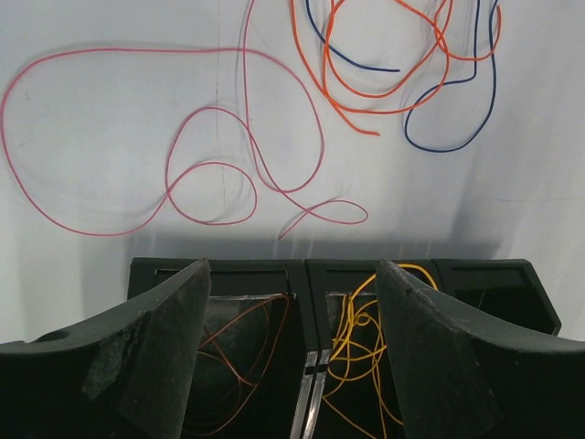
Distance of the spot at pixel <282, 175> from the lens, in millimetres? 273 mm
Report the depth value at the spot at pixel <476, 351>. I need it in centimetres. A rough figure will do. 7 cm
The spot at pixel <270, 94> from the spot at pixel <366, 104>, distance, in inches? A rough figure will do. 3 in
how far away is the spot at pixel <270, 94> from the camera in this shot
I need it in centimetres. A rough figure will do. 25 cm
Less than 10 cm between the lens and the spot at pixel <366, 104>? No
